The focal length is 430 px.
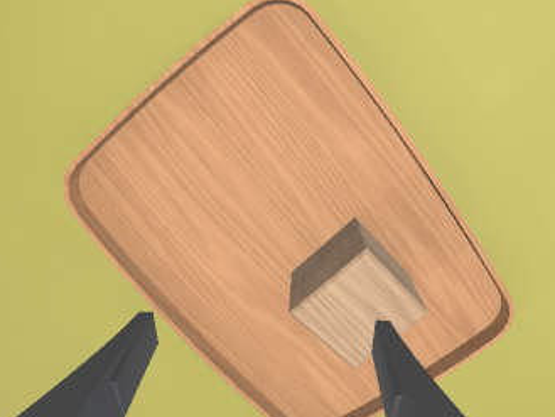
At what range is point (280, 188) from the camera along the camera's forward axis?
0.601 feet

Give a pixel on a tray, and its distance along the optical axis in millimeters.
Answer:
(270,201), 185 millimeters

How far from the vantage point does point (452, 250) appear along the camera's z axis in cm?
18.7

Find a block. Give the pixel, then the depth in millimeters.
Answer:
(353, 292), 153 millimeters

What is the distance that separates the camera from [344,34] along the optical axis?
0.543 ft

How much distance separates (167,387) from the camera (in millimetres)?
224

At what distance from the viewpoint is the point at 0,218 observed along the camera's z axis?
20.1 cm

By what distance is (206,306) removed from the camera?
0.666ft

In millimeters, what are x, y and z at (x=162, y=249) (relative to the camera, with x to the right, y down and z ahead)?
(-54, 19, 195)

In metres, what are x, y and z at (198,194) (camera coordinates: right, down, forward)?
(-0.035, -0.006, 0.187)

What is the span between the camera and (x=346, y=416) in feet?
0.712

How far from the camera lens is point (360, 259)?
0.490ft
